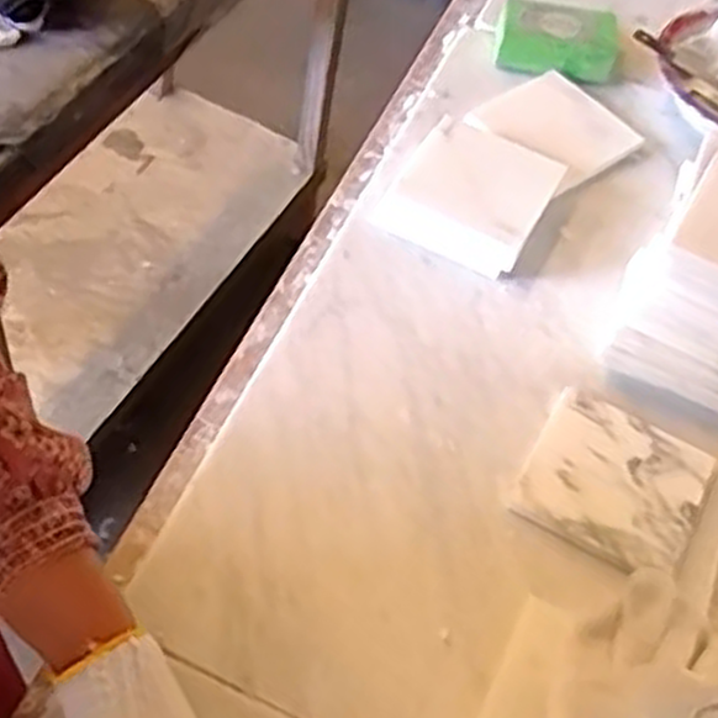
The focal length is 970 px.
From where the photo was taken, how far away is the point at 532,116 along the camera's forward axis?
0.828 metres

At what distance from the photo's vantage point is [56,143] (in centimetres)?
90.5

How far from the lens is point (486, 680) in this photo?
0.542 metres

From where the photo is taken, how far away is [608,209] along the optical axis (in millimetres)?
790

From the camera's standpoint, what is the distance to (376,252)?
0.727 m

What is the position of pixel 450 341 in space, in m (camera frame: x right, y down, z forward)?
(0.062, -0.012, 0.683)

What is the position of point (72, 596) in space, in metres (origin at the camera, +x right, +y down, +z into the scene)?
(-0.117, 0.097, 0.384)

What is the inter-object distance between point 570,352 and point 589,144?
0.209m

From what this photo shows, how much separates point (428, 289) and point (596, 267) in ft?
0.414

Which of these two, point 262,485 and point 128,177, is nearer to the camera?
point 262,485

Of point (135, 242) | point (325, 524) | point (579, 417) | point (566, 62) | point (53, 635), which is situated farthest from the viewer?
point (135, 242)

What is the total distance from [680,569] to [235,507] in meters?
0.263

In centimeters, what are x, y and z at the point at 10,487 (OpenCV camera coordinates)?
(-14.2, 5.3, 38.1)

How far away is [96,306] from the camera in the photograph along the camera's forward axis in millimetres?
1480

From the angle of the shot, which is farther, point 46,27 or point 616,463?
point 46,27

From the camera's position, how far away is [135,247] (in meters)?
1.548

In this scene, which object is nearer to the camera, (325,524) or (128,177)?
(325,524)

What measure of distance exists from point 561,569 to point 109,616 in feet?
0.978

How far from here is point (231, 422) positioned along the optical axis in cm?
63.4

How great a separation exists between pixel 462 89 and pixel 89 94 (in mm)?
351

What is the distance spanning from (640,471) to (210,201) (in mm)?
1109

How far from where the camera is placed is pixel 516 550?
0.591 meters

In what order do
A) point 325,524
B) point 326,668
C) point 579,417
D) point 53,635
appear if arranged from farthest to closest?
1. point 579,417
2. point 325,524
3. point 326,668
4. point 53,635
